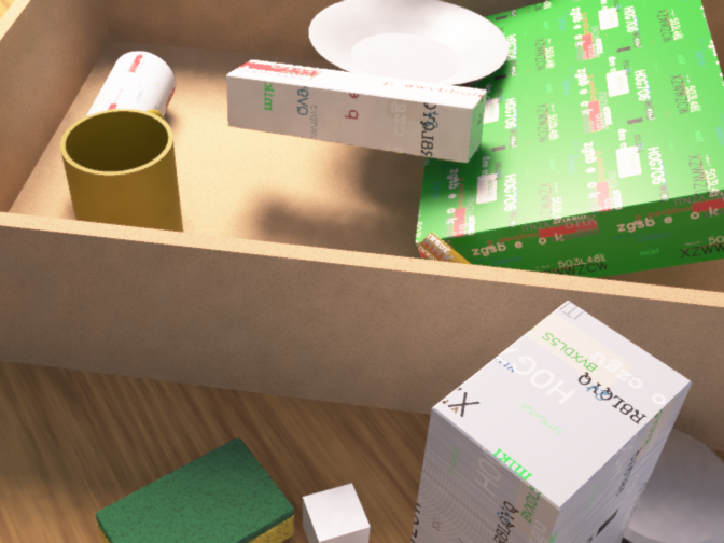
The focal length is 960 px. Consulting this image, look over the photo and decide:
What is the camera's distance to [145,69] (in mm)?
765

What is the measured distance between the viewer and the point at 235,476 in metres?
0.526

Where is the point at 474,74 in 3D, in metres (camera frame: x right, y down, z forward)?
(0.085, -0.148, 0.726)

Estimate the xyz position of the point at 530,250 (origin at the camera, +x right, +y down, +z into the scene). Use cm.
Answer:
(10.9, -1.4, 62.1)

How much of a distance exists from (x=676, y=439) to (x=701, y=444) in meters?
0.014

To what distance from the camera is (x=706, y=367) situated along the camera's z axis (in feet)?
1.771

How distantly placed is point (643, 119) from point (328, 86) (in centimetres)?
21.3

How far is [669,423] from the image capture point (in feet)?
1.397

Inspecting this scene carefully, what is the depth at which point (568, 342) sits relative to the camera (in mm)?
425

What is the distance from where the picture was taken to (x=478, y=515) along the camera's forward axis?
40.9 cm

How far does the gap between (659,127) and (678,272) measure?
0.119 m

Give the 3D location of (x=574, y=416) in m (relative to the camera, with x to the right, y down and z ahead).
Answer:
(0.087, 0.059, 0.395)

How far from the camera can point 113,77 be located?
0.758 meters

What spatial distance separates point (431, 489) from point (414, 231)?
0.315 metres

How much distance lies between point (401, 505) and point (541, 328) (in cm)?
17.1

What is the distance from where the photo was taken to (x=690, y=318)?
0.515m

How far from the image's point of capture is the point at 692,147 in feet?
1.996
